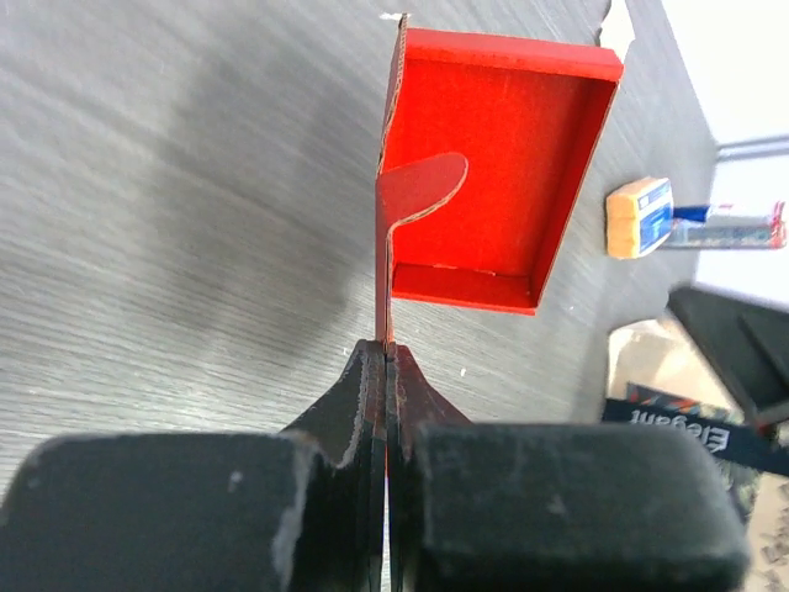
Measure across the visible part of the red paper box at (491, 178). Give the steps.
True size ≈ 12.5 cm
Opposite edges: (474, 306), (511, 39)
Apparent size = √((511 - 474)² + (306 - 39)²) = 270 px
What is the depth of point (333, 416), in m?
0.088
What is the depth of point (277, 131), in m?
0.237
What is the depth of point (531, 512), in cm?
3.1
